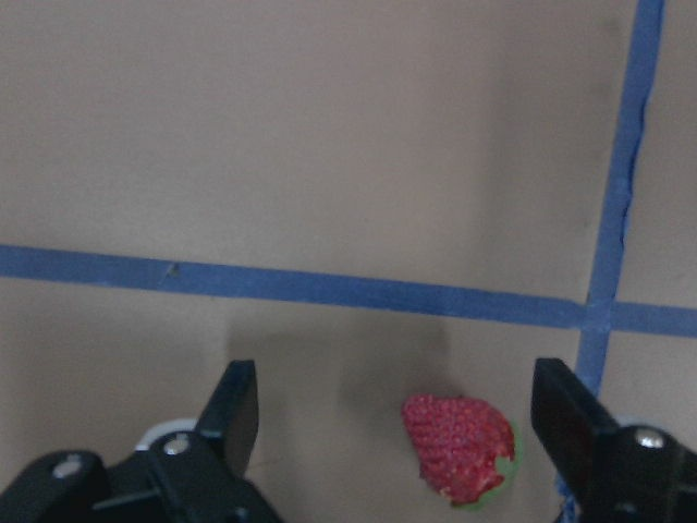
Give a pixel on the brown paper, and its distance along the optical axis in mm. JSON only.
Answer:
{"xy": [328, 131], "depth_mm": 155}

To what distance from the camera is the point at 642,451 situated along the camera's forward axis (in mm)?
96

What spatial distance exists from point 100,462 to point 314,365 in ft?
0.234

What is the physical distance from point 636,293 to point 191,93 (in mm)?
154

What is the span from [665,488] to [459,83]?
0.118 metres

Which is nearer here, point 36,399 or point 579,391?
point 579,391

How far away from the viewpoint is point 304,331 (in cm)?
16.2

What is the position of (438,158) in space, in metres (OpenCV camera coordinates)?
(0.025, -0.031, 0.158)

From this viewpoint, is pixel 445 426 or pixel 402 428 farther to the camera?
pixel 402 428

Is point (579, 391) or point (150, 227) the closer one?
point (579, 391)

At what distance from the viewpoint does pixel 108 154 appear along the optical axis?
0.152 metres

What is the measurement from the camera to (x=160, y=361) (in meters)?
0.160

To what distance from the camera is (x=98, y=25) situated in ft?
0.485

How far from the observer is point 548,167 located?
16.0 cm

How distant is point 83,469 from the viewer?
9.7 centimetres

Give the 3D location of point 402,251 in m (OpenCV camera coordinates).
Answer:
(0.014, -0.003, 0.161)

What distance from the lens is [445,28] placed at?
0.502ft
